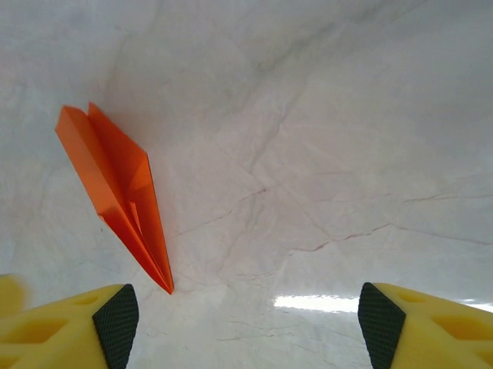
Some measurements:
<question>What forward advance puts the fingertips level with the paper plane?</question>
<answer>18.4 cm</answer>
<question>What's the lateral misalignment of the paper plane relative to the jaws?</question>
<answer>12.1 cm left</answer>
